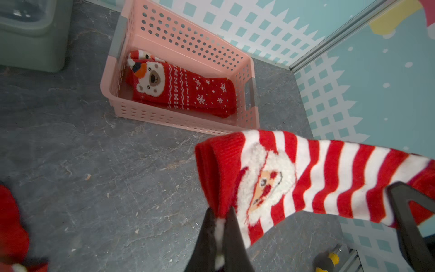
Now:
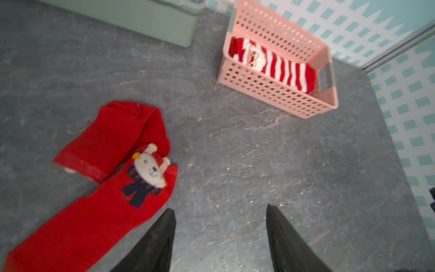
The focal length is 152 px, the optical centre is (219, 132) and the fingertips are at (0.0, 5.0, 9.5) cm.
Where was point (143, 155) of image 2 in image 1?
out of view
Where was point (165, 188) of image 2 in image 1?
out of view
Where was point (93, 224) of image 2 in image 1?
out of view
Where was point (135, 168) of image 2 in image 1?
out of view
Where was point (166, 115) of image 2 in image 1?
[23, 187]
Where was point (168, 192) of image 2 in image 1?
out of view
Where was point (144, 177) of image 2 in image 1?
out of view
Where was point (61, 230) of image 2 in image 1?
out of view
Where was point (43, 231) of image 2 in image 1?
out of view
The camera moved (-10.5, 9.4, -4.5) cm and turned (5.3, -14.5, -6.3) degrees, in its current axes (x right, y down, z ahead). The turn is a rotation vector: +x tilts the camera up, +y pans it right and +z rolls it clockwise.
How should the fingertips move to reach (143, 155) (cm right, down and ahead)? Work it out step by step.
Same point in image 1: out of view, so can't triangulate
Estimated depth ≈ 23.3 cm
Right of the camera ≈ -11.7 cm
Down from the camera ≈ 3.3 cm
Offset = (right, down, depth) − fingertips = (-11.7, 3.3, 23.3) − (0.0, 5.0, 9.5) = (-11.7, -1.7, 13.8) cm
Would the fingertips close on that exact spot? no
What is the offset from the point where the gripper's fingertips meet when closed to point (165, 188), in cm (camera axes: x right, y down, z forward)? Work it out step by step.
Same point in image 1: out of view, so can't triangulate
Estimated depth ≈ 24.5 cm
Right of the camera ≈ -8.7 cm
Down from the camera ≈ 8.5 cm
Offset = (right, down, depth) − fingertips = (-8.7, 8.5, 24.5) − (0.0, 5.0, 9.5) = (-8.7, 3.5, 15.0) cm
Would the fingertips close on that exact spot? no
